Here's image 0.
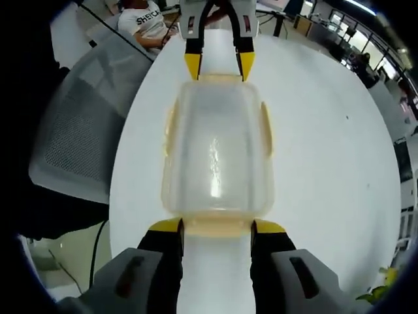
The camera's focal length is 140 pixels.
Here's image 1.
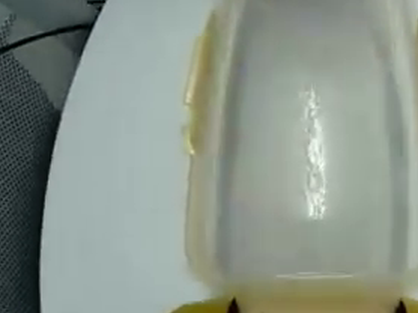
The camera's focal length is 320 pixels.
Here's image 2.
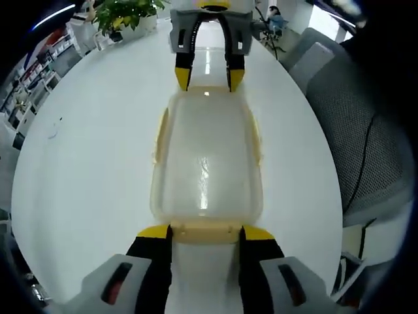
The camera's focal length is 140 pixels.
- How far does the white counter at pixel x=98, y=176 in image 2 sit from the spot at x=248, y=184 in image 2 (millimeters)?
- 186 mm.
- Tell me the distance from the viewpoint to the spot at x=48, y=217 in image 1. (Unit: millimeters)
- 225 mm.
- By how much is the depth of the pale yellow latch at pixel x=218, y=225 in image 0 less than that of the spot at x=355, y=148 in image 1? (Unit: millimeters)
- 54 mm.
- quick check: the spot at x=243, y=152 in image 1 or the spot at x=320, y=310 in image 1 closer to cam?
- The spot at x=320, y=310 in image 1.
